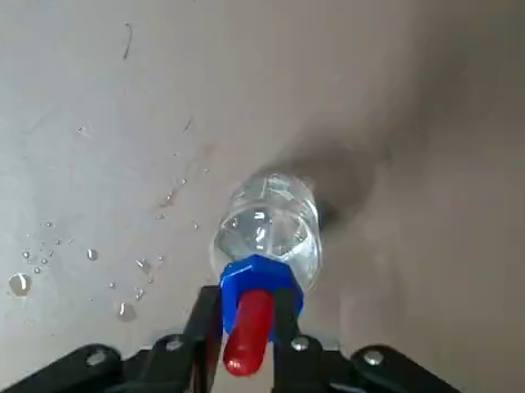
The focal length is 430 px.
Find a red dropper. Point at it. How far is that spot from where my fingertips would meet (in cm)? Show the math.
Where the fingertips would meet: at (249, 308), depth ≈ 15.6 cm
Red dropper: at (243, 355), depth ≈ 13.8 cm
Forward = object depth - fingertip depth = 13.8 - 15.6 = -1.8 cm
Right of the fingertips ≈ -0.1 cm
Down from the fingertips ≈ 0.9 cm
Total distance = √(forward² + right² + down²) = √((-1.8)² + (-0.1)² + 0.9²) = 2.0 cm
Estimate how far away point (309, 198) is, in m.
0.254
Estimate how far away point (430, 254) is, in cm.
27.6
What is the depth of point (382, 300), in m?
0.285
